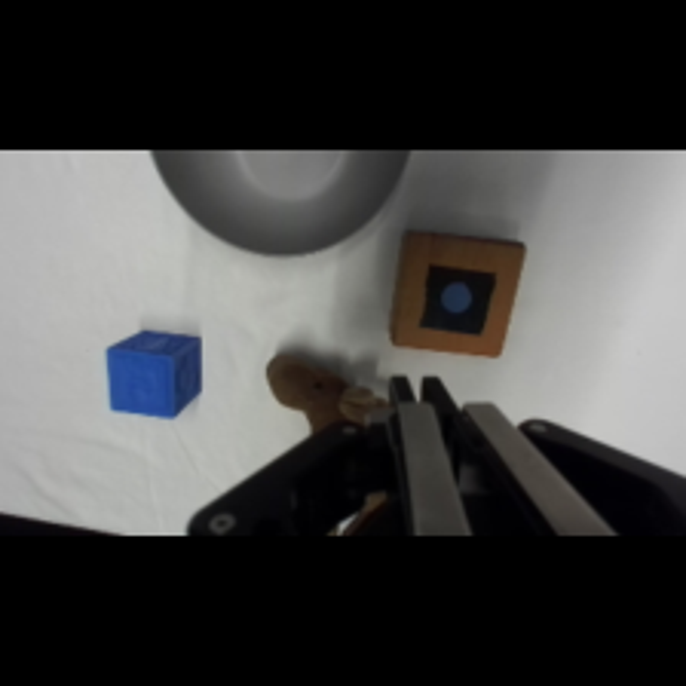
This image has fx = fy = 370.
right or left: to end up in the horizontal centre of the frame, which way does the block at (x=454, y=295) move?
Left
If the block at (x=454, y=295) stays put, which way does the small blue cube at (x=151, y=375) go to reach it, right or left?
Right
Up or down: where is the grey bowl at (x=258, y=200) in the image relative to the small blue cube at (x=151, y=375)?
Up
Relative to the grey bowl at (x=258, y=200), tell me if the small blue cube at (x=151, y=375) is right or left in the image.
Left
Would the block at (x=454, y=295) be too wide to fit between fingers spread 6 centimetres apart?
Yes
